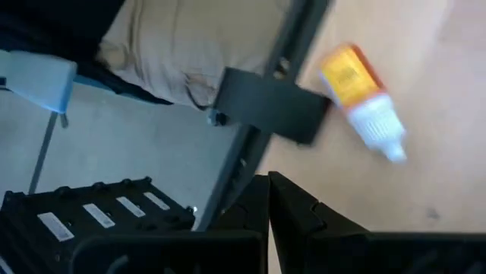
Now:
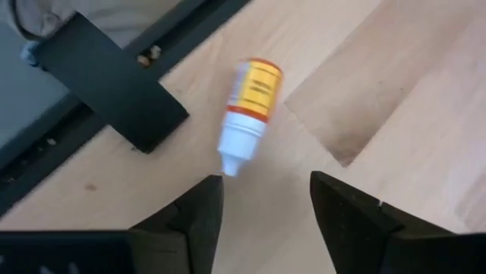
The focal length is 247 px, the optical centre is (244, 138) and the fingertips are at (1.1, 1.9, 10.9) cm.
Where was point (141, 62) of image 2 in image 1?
[278, 77]
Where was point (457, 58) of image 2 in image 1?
out of view
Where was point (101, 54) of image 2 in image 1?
[251, 88]
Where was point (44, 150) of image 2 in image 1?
[241, 172]
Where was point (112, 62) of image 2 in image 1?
[259, 89]
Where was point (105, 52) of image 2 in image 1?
[253, 85]
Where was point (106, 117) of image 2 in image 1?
[270, 129]
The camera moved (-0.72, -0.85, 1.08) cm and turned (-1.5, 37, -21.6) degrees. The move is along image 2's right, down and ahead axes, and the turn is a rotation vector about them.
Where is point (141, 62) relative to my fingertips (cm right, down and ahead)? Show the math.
In image 1: (278, 77)
Lens distortion: small, but the parallax is too slight for a reliable depth
Estimated depth ≈ 10.7 cm
Right of the camera = (x - centre x) × depth / focal length = (141 - 244) × 10.7 / 247 = -4.5 cm
Down from the camera = (y - centre y) × depth / focal length = (62 - 138) × 10.7 / 247 = -3.3 cm
Offset = (right, down, depth) - fingertips = (-4.5, -3.3, 10.7) - (1.1, 1.9, 10.9) = (-5.6, -5.2, -0.2) cm
Would the fingertips close on that exact spot? no
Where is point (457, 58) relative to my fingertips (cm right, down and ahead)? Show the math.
In image 1: out of view, so can't triangulate
Estimated depth ≈ 14.7 cm
Right of the camera = (x - centre x) × depth / focal length = (457 - 244) × 14.7 / 247 = 12.7 cm
Down from the camera = (y - centre y) × depth / focal length = (58 - 138) × 14.7 / 247 = -4.8 cm
Offset = (right, down, depth) - fingertips = (12.7, -4.8, 14.7) - (1.1, 1.9, 10.9) = (11.6, -6.7, 3.8) cm
Would the fingertips close on that exact spot? no
